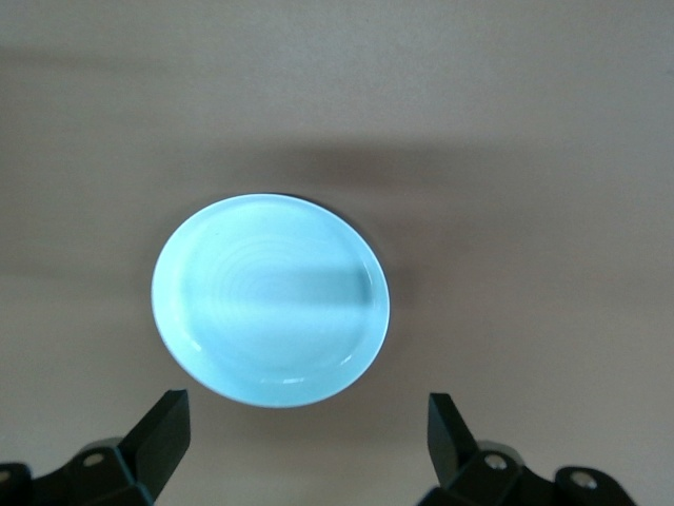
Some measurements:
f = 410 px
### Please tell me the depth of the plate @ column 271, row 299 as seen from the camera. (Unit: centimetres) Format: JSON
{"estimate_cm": 33}

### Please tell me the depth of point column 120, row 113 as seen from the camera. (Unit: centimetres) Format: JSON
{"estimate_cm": 29}

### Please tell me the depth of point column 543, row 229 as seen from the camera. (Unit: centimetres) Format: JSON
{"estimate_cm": 31}

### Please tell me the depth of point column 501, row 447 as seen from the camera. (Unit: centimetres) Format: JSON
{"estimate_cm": 38}

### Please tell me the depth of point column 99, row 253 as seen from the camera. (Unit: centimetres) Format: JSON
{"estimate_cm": 33}

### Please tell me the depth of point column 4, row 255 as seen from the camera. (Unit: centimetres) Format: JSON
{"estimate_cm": 33}

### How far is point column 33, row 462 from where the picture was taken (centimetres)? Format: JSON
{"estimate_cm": 40}

